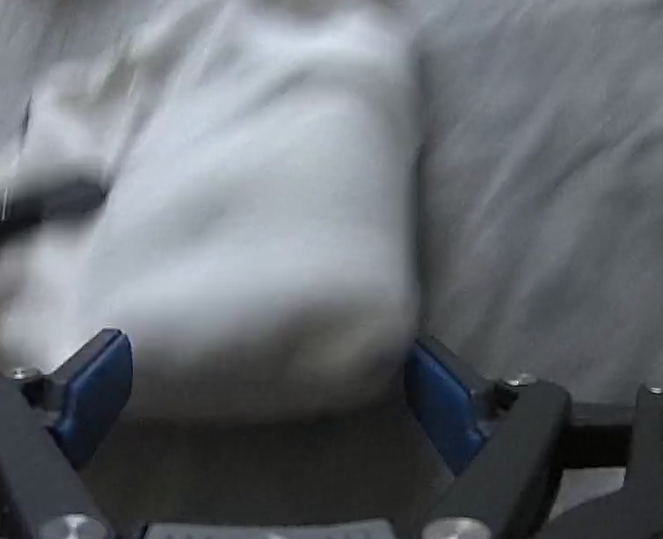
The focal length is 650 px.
I need to know: is the spot at pixel (x=544, y=430) nearer the camera than the spot at pixel (x=568, y=333) is?
Yep
What depth does the camera see the spot at pixel (x=614, y=207) at?
0.172 meters
If you measured from the camera, would the spot at pixel (x=488, y=197) or the spot at pixel (x=479, y=9) be closer?
The spot at pixel (x=488, y=197)
